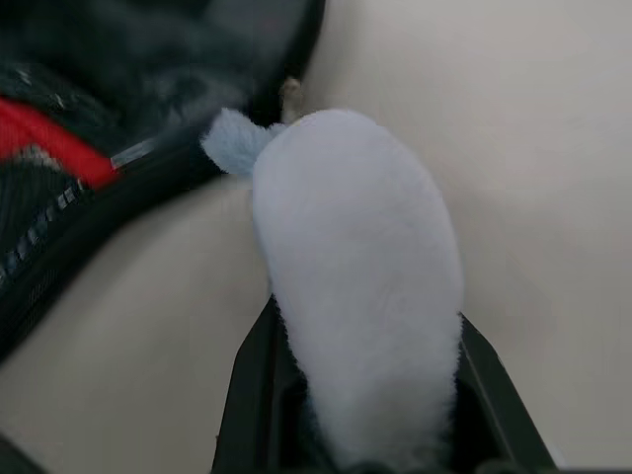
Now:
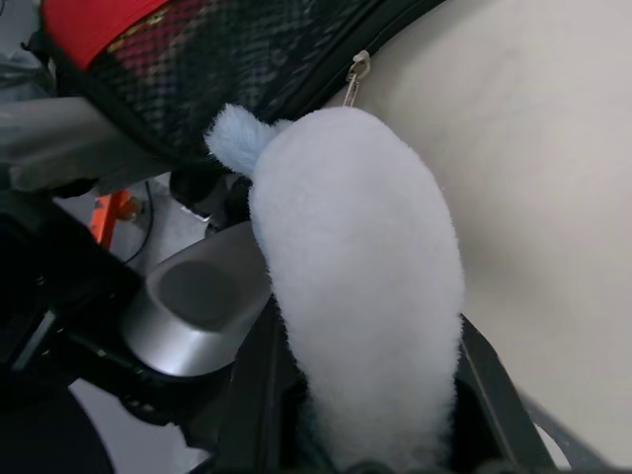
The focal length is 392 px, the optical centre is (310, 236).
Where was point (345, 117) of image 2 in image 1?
moved
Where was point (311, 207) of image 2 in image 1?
moved
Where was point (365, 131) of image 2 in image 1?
moved
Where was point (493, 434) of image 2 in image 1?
on the gripper
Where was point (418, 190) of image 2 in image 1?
moved
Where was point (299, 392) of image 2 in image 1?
on the gripper
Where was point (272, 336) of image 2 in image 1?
on the gripper
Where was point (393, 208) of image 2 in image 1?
moved
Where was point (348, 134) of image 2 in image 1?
moved
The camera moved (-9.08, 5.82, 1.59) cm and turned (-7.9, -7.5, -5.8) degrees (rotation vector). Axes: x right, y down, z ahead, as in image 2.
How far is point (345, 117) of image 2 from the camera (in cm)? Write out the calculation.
Same point in image 1: it moved, so can't triangulate
Estimated depth ≈ 6.9 cm
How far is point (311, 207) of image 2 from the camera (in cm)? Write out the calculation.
Same point in image 1: it moved, so can't triangulate
Estimated depth ≈ 6.1 cm
